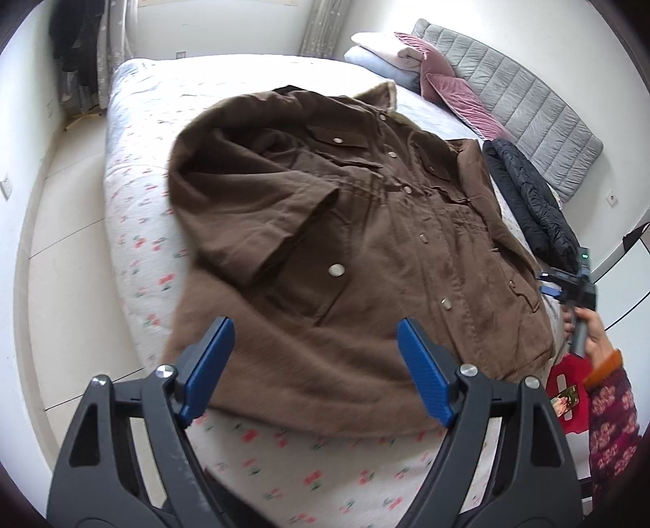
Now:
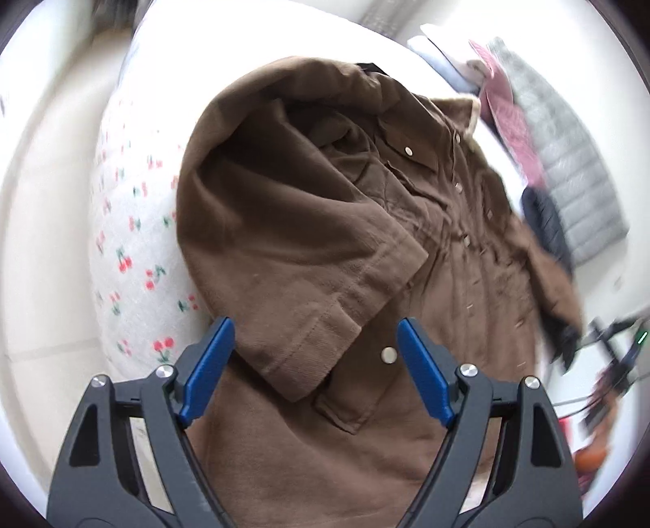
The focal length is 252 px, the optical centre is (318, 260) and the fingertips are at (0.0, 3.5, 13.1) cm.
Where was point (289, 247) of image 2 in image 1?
[239, 205]
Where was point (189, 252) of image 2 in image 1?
[180, 213]
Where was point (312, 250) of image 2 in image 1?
[254, 203]
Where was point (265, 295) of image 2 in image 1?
[224, 228]
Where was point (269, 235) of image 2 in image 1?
[226, 202]
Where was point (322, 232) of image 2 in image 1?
[257, 191]
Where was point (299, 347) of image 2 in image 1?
[244, 246]
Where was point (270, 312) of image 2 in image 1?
[227, 234]
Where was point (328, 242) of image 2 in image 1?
[262, 196]
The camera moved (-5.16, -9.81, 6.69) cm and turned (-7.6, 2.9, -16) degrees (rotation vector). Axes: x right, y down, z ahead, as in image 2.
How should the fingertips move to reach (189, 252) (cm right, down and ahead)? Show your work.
Same point in image 1: (180, 213)
Lens distortion: too large to triangulate
Depth ≈ 13.6 cm
Right of the camera ≈ -7.6 cm
Down from the camera ≈ -0.4 cm
Offset = (right, down, depth) - fingertips = (-7.6, -0.4, 13.6) - (0.0, 3.5, 13.1) = (-7.6, -3.9, 0.5) cm
Is that point where the fingertips would close? no
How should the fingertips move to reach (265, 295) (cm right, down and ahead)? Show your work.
Same point in image 1: (224, 228)
Lens distortion: small
Without the rotation = (224, 228) rotated by (7.6, -2.9, 16) degrees = (224, 164)
Parallax in y = 164 - 295 = -131 px
Pixels from centre = 164 - 260 = -96 px
Depth = (focal length · move down - pixels from centre · move ahead) / parallax = (252 · (-9.81) - (-96) · 6.69) / (-131) = (-2472.12 - (-642.24)) / (-131) = -1829.88 / (-131) = 14.0 cm
Right of the camera = (x - centre x) · depth / focal length = (265 - 318) · 14.0 / 252 = -2.9 cm
Down from the camera = (y - centre y) · depth / focal length = (295 - 260) · 14.0 / 252 = 1.9 cm
Offset = (right, down, depth) - fingertips = (-2.9, 1.9, 14.0) - (0.0, 3.5, 13.1) = (-2.9, -1.6, 0.9) cm
Is that point where the fingertips would close? maybe
